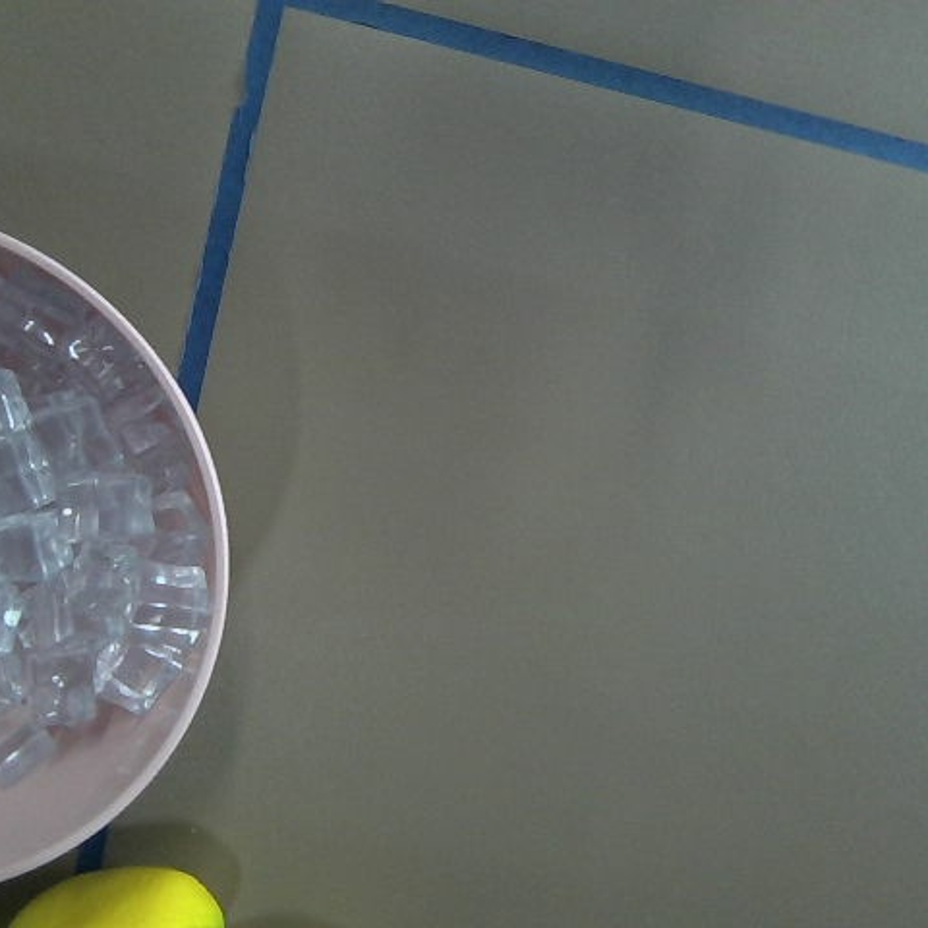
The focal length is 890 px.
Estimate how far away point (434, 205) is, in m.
0.345
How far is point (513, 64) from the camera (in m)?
0.341
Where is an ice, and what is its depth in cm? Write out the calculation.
Position in the image: (99, 503)
Edge pixels: (58, 507), (149, 503)
Apparent size = sqrt((149 - 58)^2 + (507 - 503)^2) = 91 px
Real size: about 3.0 cm
Depth = focal length * real size / apparent size = 890 * 3.0 / 91 = 29.3 cm
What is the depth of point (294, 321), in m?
0.347
